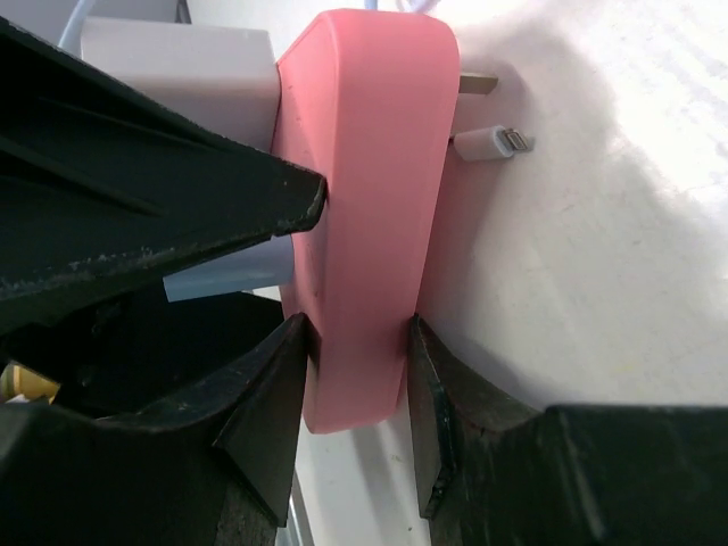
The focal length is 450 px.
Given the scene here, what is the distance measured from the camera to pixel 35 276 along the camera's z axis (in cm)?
7.8

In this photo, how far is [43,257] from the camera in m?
0.08

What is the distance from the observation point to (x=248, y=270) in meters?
0.15

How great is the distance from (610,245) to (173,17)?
2.020 ft

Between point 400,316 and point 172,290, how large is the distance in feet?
0.25

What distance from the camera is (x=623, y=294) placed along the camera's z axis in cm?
9.4

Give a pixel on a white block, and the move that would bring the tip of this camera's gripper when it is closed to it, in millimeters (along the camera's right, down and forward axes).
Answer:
[182,68], offset (-53, -80, -15)

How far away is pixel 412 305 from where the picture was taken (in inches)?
5.28

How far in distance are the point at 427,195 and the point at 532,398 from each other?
5.9 cm

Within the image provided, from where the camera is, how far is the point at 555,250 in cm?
10.7

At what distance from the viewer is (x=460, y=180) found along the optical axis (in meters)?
0.14

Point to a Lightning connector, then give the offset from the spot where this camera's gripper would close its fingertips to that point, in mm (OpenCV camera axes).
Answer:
(495, 142), offset (37, -52, -33)

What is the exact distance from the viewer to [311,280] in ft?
0.44

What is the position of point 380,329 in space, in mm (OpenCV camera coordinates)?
(2, 18, 135)

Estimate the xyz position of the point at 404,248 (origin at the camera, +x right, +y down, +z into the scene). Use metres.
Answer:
(0.009, -0.006, 0.122)

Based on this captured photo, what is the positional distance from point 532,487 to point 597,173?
0.264 feet

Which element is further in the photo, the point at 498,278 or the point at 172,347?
the point at 172,347

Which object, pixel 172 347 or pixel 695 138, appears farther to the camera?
pixel 172 347
